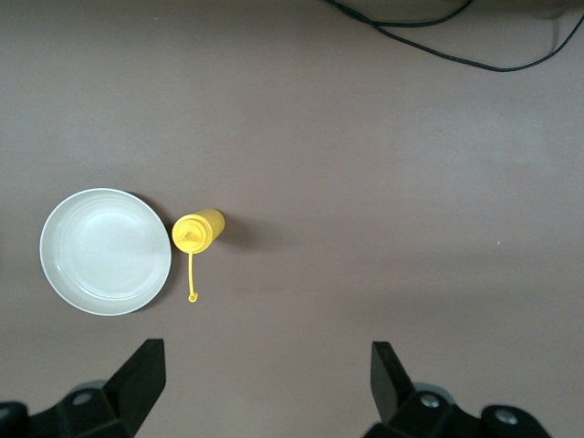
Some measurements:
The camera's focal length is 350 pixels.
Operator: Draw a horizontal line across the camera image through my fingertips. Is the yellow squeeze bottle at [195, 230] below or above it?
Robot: above
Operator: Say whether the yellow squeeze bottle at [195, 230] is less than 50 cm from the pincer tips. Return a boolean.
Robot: true
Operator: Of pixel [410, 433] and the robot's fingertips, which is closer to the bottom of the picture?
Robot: pixel [410, 433]
